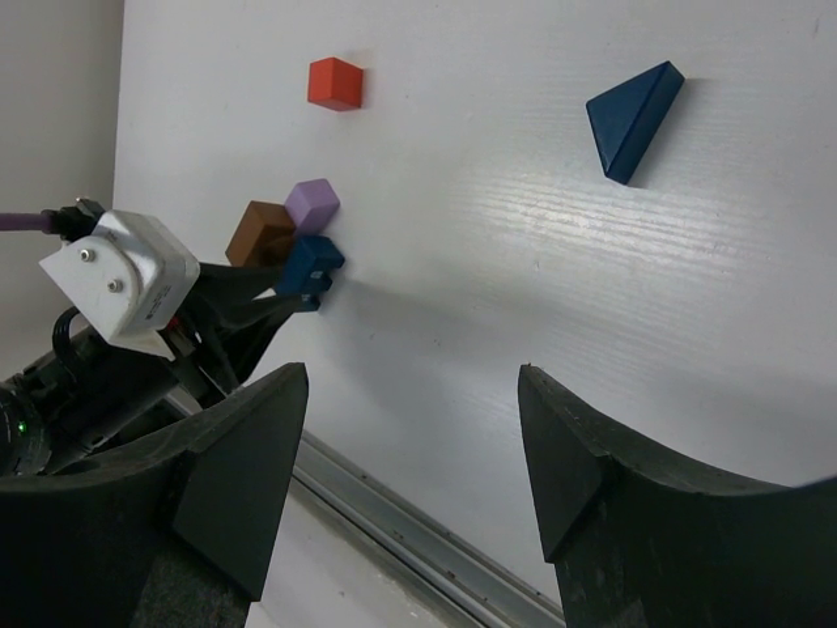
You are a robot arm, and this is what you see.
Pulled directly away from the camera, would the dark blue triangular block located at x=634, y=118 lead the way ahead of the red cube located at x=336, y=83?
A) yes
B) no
B
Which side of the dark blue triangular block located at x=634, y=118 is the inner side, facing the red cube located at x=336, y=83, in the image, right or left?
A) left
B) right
A
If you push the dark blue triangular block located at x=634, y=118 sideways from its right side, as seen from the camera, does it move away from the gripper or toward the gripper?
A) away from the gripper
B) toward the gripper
B
